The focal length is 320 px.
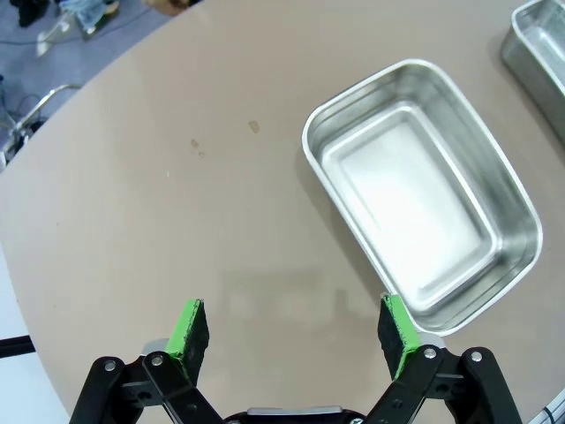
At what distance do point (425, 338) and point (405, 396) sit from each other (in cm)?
3.2

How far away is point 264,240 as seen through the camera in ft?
0.88

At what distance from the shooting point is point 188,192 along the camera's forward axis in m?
0.28

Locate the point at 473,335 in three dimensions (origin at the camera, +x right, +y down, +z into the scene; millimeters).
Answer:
(166, 103, 230)

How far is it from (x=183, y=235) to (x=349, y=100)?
18.1cm

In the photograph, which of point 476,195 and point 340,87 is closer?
point 476,195

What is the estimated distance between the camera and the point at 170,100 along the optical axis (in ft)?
0.98

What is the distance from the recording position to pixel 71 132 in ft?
1.04

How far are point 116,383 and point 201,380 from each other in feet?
0.67

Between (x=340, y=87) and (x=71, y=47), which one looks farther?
(x=71, y=47)

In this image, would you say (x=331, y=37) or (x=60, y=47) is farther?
(x=60, y=47)

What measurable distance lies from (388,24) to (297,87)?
0.12 m

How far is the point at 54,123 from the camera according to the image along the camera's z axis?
325mm

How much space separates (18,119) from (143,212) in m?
2.02

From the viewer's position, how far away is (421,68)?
21.1 cm

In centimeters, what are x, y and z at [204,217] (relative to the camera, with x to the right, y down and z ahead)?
(-6.9, 0.1, 27.7)

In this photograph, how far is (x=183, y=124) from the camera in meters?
0.29

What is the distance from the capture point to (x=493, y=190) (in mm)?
219

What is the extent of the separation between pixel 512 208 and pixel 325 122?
6.44 inches

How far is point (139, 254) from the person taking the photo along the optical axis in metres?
0.28

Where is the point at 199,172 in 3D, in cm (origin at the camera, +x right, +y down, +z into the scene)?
(-7.5, -4.0, 28.3)
